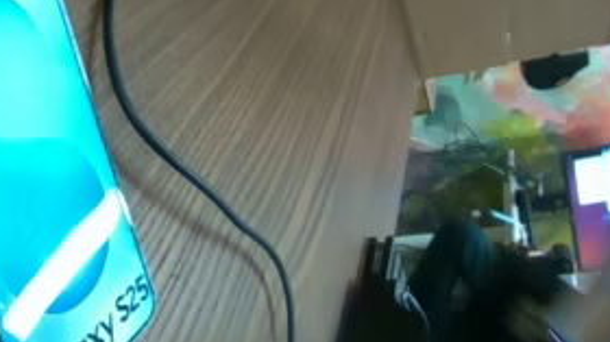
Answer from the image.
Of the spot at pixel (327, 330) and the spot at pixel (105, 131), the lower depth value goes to the spot at pixel (105, 131).
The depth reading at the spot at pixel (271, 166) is 38 cm.
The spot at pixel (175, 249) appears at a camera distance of 28 cm.
